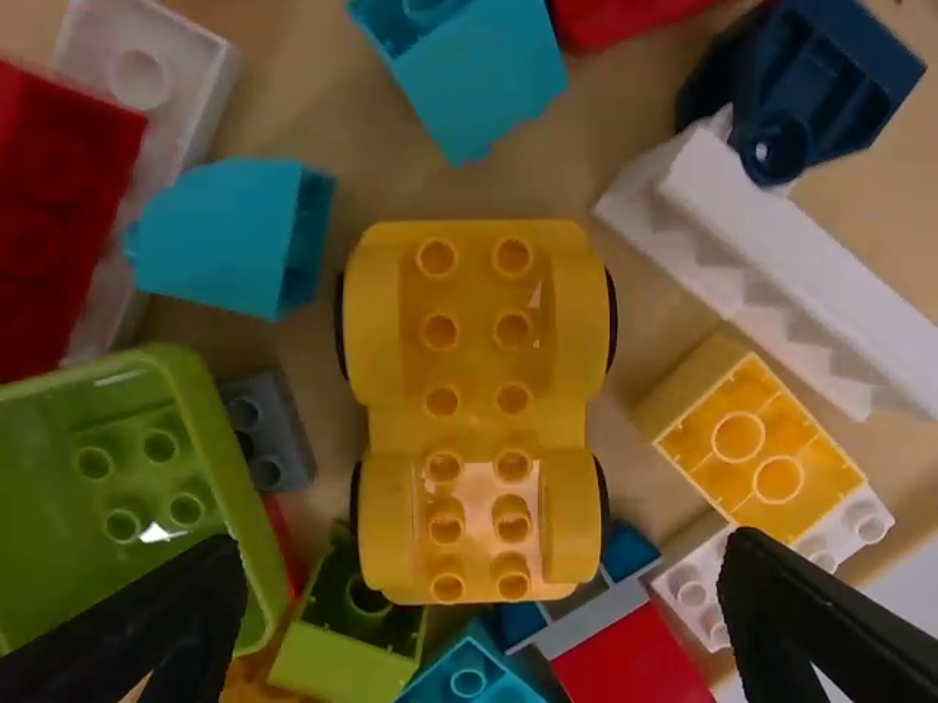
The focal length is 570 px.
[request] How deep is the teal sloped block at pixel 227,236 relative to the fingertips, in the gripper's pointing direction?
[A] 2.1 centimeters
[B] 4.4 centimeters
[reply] [B]
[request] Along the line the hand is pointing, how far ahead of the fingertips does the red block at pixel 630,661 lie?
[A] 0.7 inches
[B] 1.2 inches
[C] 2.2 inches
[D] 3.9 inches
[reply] [B]
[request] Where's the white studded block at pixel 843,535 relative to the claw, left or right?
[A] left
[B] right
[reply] [B]
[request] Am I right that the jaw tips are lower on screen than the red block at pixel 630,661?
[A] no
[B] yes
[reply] [A]
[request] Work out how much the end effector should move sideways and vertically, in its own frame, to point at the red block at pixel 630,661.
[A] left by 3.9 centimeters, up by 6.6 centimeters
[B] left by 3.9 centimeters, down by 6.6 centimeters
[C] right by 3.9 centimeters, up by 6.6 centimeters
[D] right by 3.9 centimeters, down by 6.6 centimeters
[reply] [D]
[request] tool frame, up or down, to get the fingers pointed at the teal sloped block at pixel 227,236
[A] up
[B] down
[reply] [A]
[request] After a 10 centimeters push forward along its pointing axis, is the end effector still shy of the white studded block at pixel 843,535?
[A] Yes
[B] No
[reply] [B]
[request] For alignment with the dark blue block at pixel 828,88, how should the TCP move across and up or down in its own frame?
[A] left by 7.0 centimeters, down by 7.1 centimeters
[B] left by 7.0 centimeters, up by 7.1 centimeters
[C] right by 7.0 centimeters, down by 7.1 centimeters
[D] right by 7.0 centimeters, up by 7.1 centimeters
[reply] [D]
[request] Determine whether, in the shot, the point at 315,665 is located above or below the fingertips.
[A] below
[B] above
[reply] [A]
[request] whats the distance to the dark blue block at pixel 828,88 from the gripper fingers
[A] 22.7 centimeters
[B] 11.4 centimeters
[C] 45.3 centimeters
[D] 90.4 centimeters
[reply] [B]
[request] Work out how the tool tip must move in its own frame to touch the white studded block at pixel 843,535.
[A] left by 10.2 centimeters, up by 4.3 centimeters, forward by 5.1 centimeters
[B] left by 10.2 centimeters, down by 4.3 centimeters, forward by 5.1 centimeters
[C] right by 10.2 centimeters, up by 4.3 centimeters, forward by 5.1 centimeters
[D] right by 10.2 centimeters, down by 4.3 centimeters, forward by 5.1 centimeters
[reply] [D]
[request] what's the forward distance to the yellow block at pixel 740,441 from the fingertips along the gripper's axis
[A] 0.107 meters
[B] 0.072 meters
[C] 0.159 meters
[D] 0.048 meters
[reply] [D]
